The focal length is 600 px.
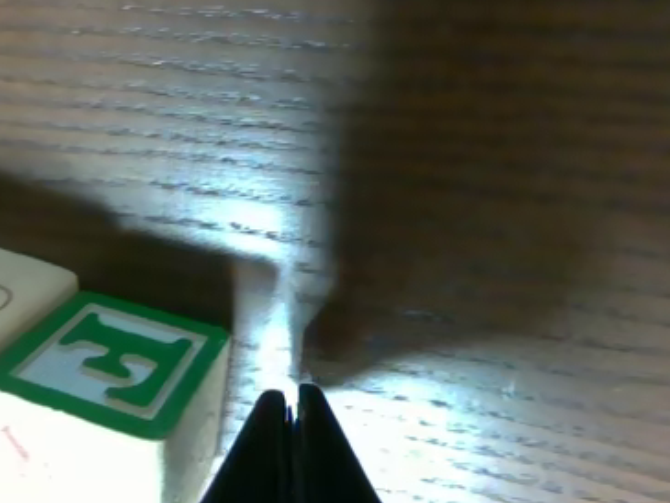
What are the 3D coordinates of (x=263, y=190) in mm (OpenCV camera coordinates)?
(-11, -10, 92)

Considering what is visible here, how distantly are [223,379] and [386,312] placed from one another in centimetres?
3.1

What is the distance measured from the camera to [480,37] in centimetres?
7.9

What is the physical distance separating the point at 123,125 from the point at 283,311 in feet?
0.131

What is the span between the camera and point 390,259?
93 mm

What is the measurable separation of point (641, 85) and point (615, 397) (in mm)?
47

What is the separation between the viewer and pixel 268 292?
0.099 meters

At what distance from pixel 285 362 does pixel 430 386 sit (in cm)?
2.4

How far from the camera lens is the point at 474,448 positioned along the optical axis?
0.341 ft

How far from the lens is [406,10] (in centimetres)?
7.9

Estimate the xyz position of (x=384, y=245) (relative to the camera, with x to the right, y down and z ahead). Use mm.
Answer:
(7, -1, 93)

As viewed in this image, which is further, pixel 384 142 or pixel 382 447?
pixel 382 447

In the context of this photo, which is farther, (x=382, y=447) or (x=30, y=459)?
(x=382, y=447)

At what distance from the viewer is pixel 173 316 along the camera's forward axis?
0.336ft

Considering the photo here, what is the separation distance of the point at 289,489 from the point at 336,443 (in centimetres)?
1.0

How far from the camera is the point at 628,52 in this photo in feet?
0.254

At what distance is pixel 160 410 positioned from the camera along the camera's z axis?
84mm

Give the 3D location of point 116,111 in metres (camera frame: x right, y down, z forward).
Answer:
(-0.035, -0.022, 0.091)

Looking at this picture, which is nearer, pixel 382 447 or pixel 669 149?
pixel 669 149

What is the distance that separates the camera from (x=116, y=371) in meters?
0.088

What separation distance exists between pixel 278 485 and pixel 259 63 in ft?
0.186
